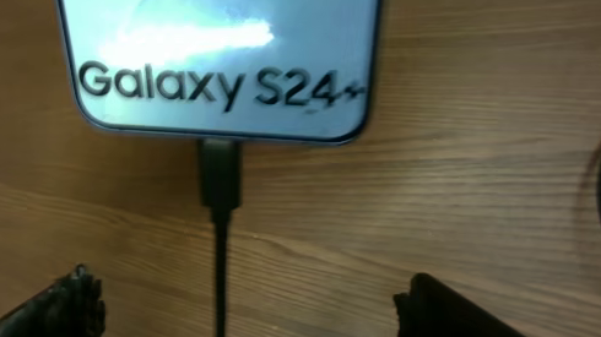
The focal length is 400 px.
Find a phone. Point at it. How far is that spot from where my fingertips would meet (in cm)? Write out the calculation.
Where the fingertips would meet: pixel (258, 292), depth ≈ 9.5 cm
Phone: pixel (220, 17), depth ≈ 8.8 cm
Forward = object depth − fingertip depth = 8.8 − 9.5 = -0.7 cm
Right of the fingertips ≈ -0.8 cm
Down from the fingertips ≈ -6.3 cm
Distance = √(forward² + right² + down²) = √((-0.7)² + (-0.8)² + (-6.3)²) = 6.4 cm
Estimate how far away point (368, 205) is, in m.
0.370
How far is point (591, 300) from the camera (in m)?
0.294
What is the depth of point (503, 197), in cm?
33.0
